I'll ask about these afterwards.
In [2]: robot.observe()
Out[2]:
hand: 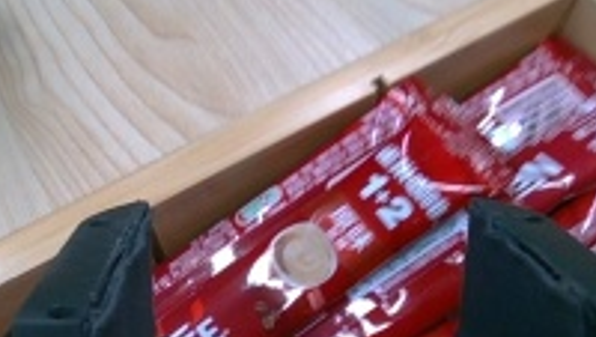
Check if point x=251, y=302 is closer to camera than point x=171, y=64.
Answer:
Yes.
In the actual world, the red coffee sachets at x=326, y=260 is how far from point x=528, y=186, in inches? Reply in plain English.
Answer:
roughly 2.3 inches
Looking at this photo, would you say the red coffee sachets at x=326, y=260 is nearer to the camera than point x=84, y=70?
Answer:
Yes.
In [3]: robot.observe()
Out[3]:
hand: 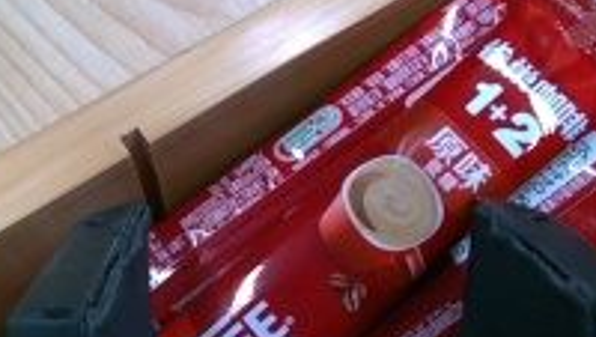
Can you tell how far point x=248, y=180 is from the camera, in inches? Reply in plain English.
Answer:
Somewhere near 4.3 inches.
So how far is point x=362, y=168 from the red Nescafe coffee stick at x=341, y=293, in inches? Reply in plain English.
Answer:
Around 0.8 inches, point to point.
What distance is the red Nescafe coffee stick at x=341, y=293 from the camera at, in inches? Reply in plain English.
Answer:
The camera is 3.8 inches from the red Nescafe coffee stick at x=341, y=293.
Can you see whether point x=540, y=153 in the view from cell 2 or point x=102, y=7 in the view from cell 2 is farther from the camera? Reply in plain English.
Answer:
Point x=102, y=7 in the view from cell 2 is further away.
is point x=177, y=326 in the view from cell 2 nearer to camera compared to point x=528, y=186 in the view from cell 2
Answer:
Yes.
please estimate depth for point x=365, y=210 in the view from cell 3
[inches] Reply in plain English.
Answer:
About 3.9 inches.
